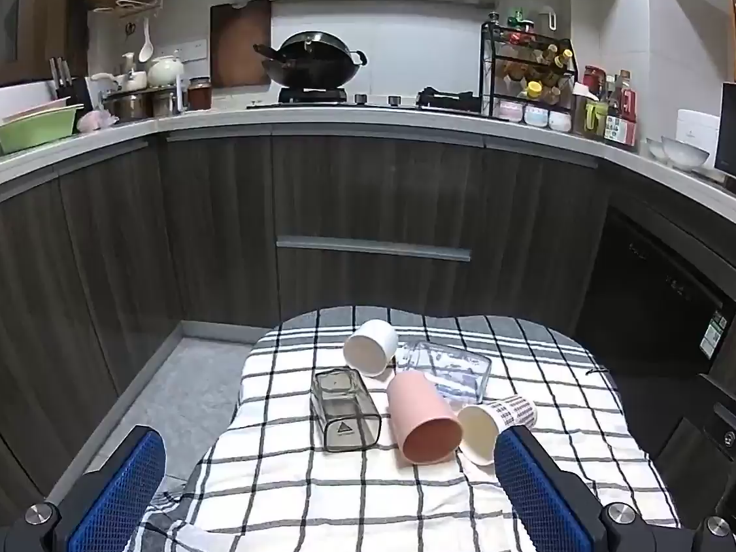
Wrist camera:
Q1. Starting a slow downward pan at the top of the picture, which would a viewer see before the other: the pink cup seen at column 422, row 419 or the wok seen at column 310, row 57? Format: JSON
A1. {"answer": "the wok"}

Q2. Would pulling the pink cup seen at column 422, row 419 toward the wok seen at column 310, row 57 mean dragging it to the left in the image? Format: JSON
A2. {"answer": "yes"}

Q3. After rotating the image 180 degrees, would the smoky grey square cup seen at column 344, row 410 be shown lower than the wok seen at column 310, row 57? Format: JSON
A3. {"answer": "no"}

